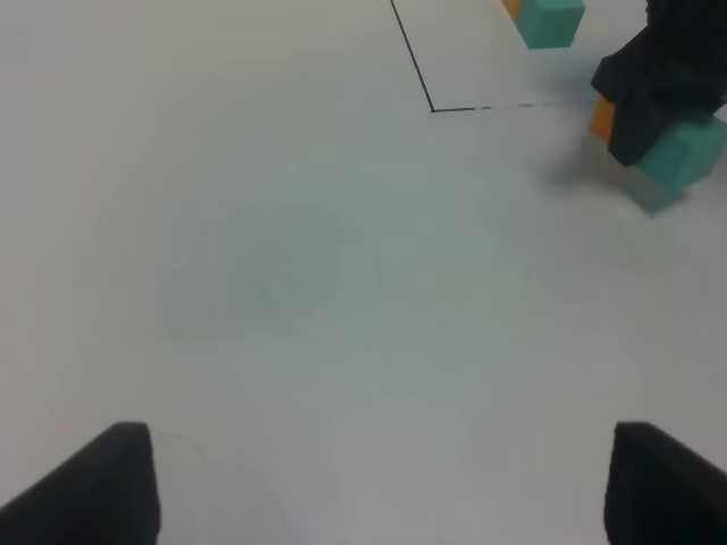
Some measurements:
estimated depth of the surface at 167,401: 0.368 meters.
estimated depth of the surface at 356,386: 0.385 meters.
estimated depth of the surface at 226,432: 0.361 meters.
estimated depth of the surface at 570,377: 0.402 meters.
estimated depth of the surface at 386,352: 0.400 meters.
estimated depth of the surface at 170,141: 0.487 meters.
